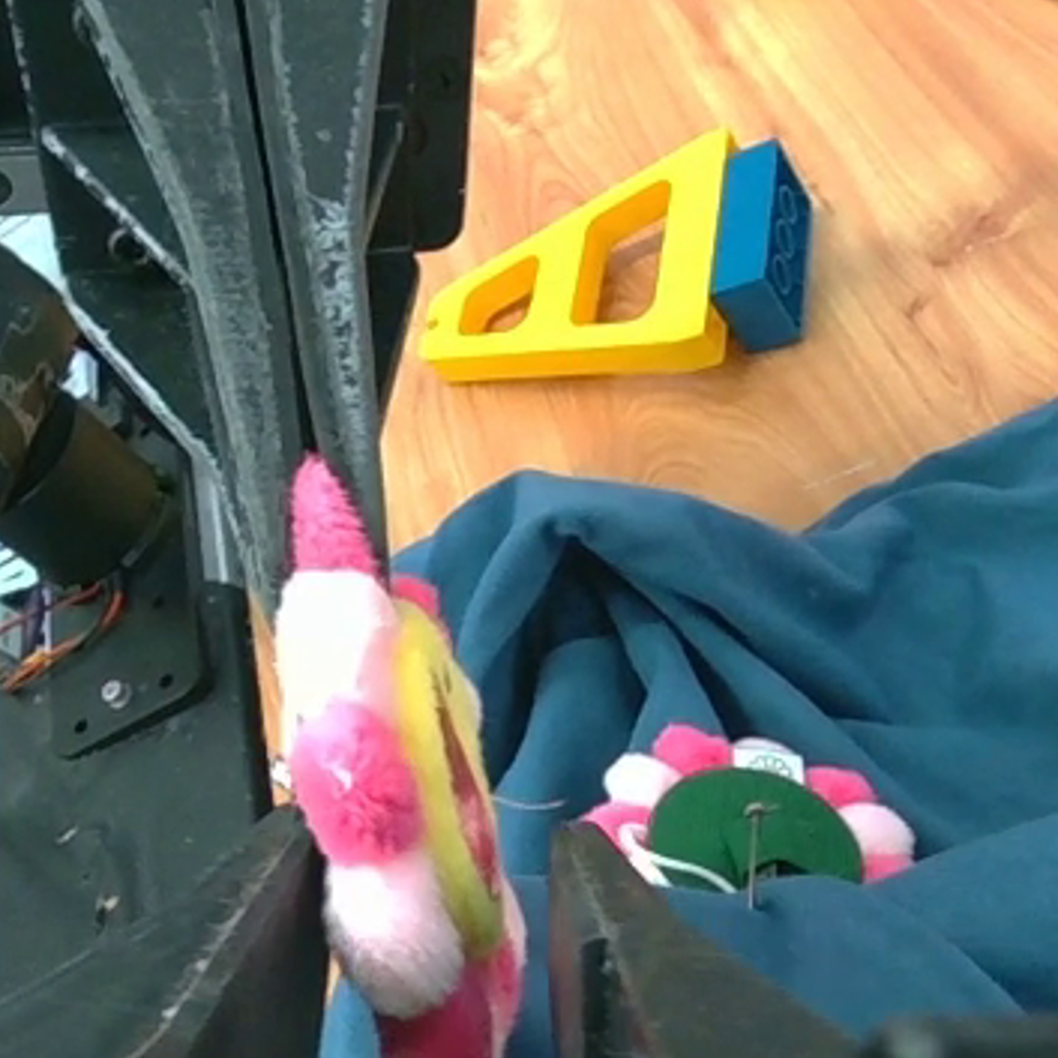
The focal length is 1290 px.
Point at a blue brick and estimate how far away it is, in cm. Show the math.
Pixel: (759, 250)
Endpoints: (755, 349), (770, 143)
Span in pixels = √((770 − 755)² + (349 − 143)²) = 207 px
Real span ≈ 7.0 cm
Distance from the camera = focal length × real span ÷ span in pixels = 1290 × 7.0 ÷ 207 = 43.6 cm
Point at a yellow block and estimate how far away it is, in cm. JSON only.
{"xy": [549, 274], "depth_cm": 46.5}
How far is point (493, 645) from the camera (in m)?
0.302
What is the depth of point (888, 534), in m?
0.345
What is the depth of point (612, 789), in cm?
26.8
